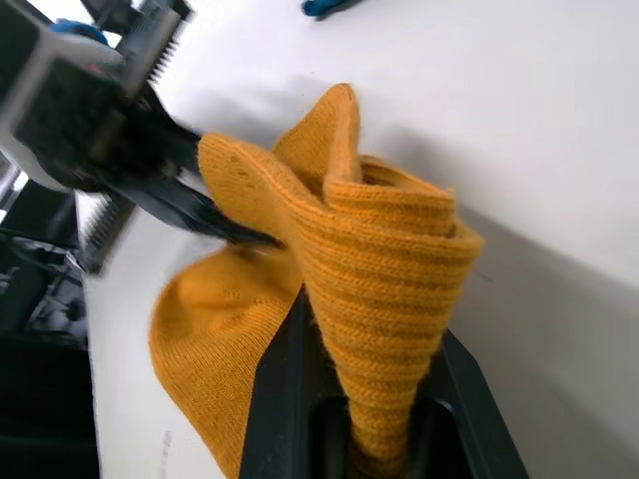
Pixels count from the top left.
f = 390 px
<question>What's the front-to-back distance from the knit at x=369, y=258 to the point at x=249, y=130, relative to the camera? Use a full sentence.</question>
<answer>The extra depth of the point at x=249, y=130 over the knit at x=369, y=258 is 15.5 cm.</answer>
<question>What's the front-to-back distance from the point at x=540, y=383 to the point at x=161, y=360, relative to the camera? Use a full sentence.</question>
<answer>The extra depth of the point at x=161, y=360 over the point at x=540, y=383 is 2.9 cm.</answer>
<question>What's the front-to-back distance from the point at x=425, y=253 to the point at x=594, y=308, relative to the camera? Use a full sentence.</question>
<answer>The extra depth of the point at x=594, y=308 over the point at x=425, y=253 is 2.8 cm.</answer>
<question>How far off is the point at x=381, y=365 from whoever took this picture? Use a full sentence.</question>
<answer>Relative to the camera, the point at x=381, y=365 sits at a depth of 5.5 cm.</answer>
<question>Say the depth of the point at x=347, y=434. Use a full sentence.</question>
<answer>The range from the camera to the point at x=347, y=434 is 5.9 cm.</answer>
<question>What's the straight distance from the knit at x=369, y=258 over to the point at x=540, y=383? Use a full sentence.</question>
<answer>In the real scene, the knit at x=369, y=258 and the point at x=540, y=383 are separated by 5.5 cm, point to point.</answer>
